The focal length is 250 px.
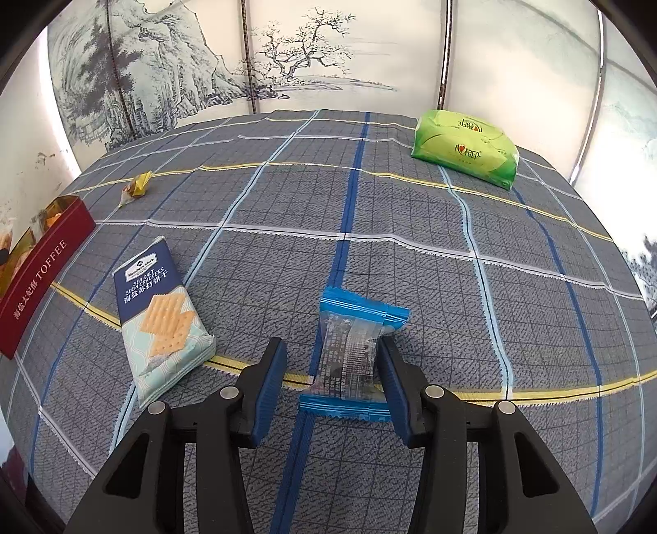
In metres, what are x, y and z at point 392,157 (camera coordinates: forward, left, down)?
(0.279, -0.078, -0.149)

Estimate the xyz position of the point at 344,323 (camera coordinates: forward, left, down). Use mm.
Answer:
(113, -7, 20)

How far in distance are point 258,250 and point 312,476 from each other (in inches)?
5.78

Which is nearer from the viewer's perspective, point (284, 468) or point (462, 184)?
point (284, 468)

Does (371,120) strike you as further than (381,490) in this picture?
Yes

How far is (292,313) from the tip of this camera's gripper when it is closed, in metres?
0.031

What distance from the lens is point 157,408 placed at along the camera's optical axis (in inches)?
2.42

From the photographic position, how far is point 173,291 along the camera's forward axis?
5.33 inches

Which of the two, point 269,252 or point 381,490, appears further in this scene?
point 269,252

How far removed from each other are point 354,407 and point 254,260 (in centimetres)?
11.6

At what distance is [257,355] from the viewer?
0.127 m

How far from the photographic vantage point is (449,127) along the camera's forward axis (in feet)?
0.784

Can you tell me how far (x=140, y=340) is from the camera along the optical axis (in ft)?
0.370

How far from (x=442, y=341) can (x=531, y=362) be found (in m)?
0.067

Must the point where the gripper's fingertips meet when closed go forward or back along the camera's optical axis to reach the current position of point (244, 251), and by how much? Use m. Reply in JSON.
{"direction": "forward", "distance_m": 0.048}

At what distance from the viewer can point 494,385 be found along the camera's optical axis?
10.9 centimetres

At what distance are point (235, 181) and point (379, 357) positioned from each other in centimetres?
23.6

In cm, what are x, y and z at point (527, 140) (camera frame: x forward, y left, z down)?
(44.7, -53.2, -37.2)

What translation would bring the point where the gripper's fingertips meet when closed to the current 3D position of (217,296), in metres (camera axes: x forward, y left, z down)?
(0.023, 0.073, -0.025)

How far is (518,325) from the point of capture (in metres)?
0.131

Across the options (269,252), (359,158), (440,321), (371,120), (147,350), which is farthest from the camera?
(371,120)

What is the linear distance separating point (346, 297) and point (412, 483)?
3.81 inches

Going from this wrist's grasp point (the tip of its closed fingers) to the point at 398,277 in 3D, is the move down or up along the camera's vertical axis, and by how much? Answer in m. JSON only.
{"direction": "up", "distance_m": 0.037}

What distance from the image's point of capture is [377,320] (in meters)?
0.112

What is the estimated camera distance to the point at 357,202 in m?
0.213

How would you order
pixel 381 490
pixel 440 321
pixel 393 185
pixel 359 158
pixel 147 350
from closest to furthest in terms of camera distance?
pixel 381 490 < pixel 147 350 < pixel 440 321 < pixel 393 185 < pixel 359 158

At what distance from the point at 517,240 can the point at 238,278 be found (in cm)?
23.8
